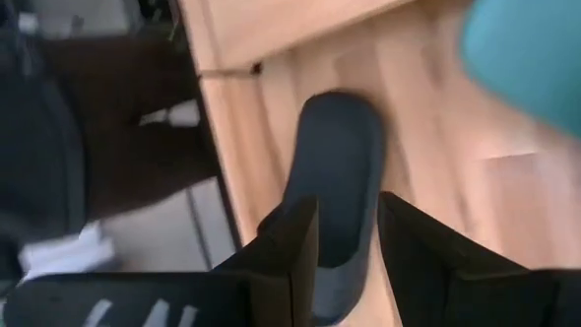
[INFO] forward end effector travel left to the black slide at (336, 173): 15.6 cm.
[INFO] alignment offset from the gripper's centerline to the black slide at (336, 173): 0.2 cm to the right, then 6.0 cm down.
